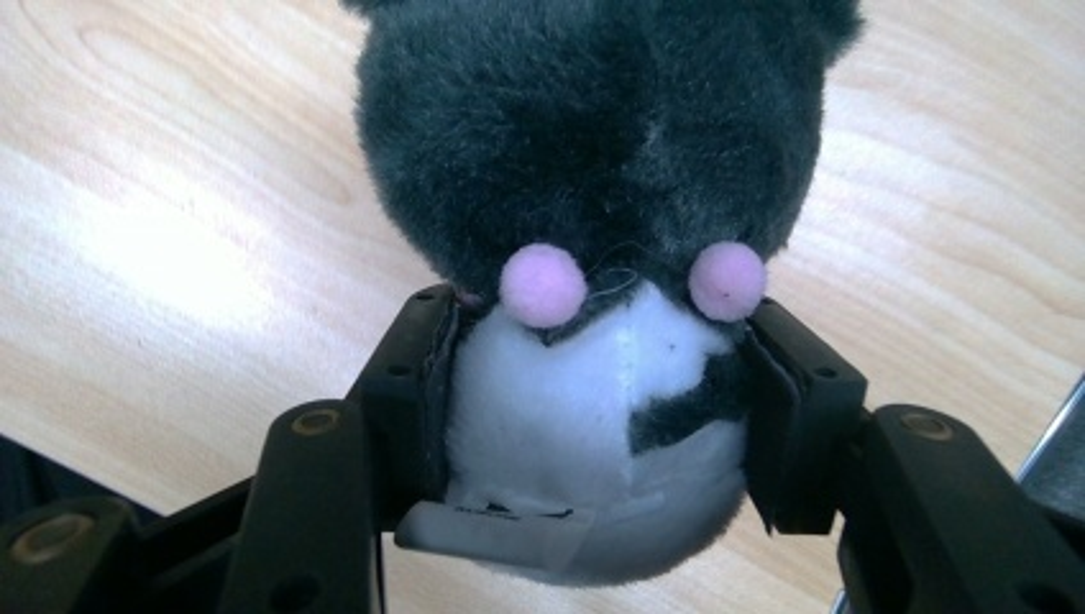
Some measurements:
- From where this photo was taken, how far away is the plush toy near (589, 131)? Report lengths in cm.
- 7.0 cm
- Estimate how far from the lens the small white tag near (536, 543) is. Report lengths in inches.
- 2.9 in
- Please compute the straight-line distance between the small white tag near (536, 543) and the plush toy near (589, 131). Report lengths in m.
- 0.054 m
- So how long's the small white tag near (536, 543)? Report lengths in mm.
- 25 mm
